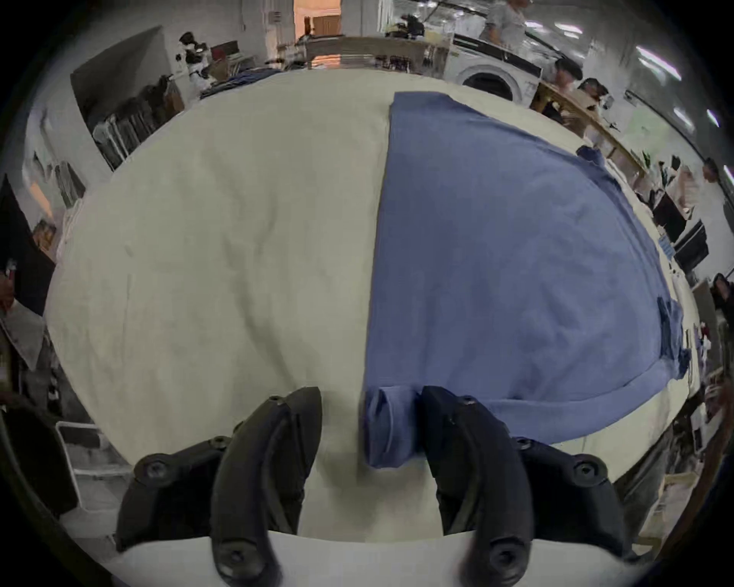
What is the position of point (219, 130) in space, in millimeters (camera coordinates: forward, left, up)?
(227, 236, 262)

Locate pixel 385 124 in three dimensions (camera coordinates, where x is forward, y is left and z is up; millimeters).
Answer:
(215, -22, 210)

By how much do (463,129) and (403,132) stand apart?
0.097m

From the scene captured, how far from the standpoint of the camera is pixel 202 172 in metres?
0.175

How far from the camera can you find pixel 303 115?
0.232 metres

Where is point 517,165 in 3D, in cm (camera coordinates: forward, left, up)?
(20.8, -19.6, 16.9)

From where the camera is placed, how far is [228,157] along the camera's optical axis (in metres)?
0.187

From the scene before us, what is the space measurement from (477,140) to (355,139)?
16.4 centimetres

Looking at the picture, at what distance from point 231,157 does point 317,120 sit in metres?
0.121

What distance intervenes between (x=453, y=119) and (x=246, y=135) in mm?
287

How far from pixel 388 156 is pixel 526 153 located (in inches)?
8.86

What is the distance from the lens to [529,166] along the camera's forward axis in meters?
0.209

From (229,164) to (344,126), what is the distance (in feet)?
0.466

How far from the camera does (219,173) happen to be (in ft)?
0.565

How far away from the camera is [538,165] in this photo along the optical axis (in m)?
0.211

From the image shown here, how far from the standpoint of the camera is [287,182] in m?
0.164

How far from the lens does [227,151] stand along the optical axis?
19.2 centimetres

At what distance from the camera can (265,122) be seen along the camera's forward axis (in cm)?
22.7
